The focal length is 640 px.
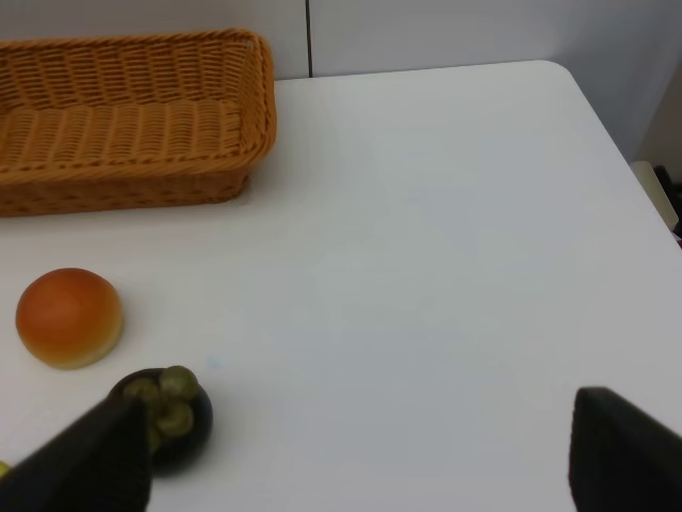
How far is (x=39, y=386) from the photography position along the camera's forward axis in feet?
1.383

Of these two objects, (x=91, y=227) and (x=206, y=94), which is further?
(x=206, y=94)

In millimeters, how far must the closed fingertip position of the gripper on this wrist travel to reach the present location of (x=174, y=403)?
263

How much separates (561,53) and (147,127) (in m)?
0.412

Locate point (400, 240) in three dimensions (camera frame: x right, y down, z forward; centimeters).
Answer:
(4.7, -1.6, 49.8)

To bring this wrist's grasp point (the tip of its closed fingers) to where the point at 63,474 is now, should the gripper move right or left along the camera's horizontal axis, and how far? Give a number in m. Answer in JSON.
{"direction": "left", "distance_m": 0.043}

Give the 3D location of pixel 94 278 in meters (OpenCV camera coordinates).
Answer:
(-0.166, 0.012, 0.436)

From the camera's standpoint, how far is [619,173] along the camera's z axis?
21.32 inches

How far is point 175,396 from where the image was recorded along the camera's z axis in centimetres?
36.1

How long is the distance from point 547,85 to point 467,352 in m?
0.322

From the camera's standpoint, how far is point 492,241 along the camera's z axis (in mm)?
495

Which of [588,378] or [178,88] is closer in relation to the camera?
[588,378]

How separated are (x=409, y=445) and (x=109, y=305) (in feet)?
0.708

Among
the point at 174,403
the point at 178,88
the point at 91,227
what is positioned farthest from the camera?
the point at 178,88

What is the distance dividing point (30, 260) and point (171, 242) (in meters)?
0.105

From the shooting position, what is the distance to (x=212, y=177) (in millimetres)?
498

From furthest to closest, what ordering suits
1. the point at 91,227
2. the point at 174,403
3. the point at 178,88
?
1. the point at 178,88
2. the point at 91,227
3. the point at 174,403

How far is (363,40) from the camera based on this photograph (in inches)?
24.54

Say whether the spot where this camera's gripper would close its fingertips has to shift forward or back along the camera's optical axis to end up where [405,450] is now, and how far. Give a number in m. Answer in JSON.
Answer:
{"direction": "forward", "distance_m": 0.265}

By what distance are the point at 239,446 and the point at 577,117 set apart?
0.419m

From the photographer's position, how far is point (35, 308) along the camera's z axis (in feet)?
1.348

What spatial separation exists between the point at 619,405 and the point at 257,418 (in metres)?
0.319

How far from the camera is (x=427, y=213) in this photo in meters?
0.516

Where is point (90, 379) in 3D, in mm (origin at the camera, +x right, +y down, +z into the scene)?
(-164, 77, 425)

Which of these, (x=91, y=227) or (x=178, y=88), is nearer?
(x=91, y=227)

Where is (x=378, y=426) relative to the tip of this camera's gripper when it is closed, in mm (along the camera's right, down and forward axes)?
(19, 70, 276)

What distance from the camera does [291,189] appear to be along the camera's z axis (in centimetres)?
54.0
